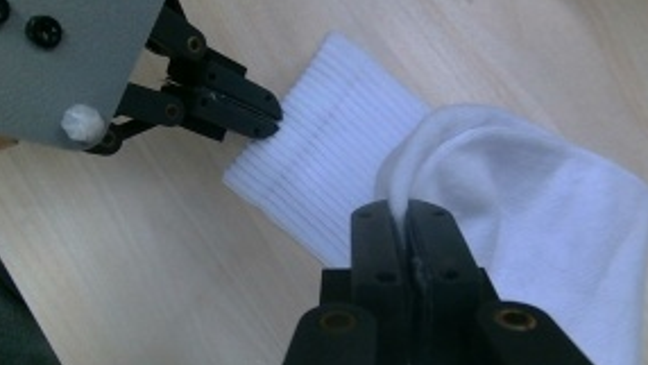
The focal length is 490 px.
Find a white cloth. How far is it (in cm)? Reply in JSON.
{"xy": [551, 207], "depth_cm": 18.5}
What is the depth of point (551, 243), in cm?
18.5
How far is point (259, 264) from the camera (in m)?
0.21
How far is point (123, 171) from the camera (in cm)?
21.5
